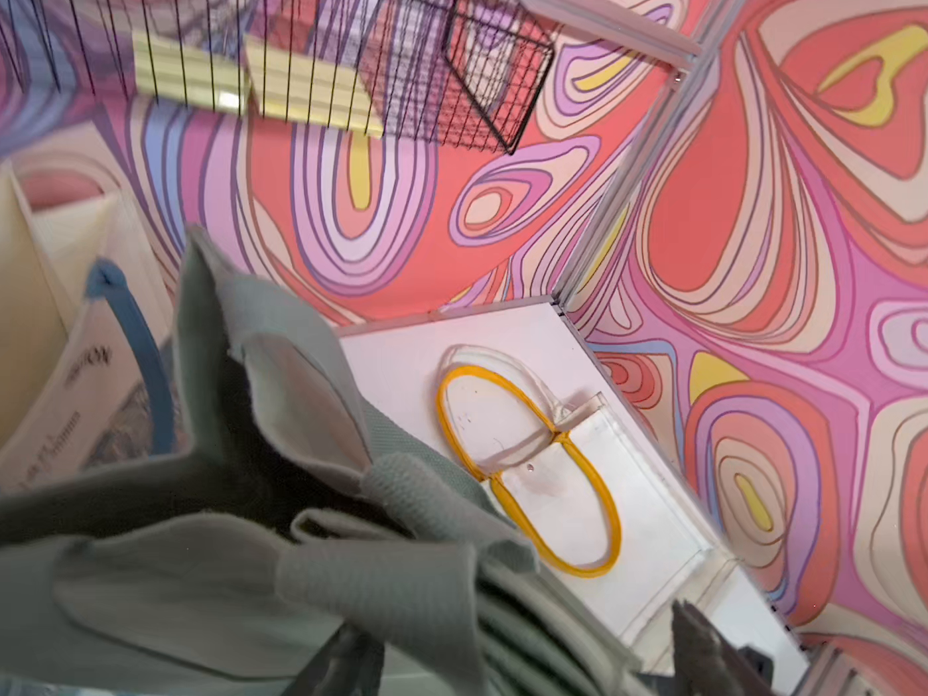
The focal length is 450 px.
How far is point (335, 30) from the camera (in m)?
0.429
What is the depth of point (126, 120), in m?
0.395
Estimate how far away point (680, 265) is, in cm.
76.9
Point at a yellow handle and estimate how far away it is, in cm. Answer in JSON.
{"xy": [482, 373], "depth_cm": 73.0}
